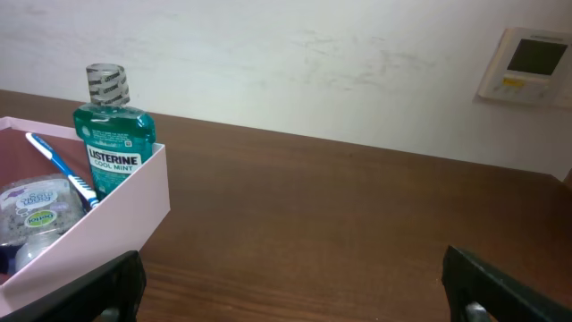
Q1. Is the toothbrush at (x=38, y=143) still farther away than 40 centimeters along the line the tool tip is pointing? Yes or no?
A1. no

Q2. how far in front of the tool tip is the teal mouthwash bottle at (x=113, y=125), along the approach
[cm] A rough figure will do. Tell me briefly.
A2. Around 19 centimeters forward.

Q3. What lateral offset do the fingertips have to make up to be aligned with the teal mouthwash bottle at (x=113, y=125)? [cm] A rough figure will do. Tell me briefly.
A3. Close to 16 centimeters to the left.

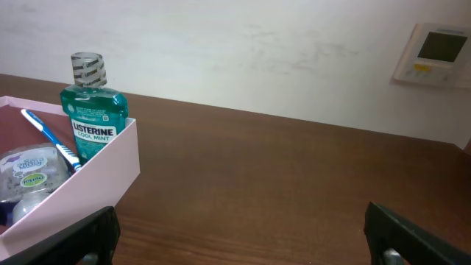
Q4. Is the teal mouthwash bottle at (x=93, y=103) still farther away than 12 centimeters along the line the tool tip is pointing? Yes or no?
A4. yes

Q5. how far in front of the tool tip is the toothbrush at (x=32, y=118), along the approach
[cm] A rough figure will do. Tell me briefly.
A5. Around 23 centimeters forward.

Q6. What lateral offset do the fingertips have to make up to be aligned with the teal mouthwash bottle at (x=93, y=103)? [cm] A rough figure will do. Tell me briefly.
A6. Close to 16 centimeters to the left.

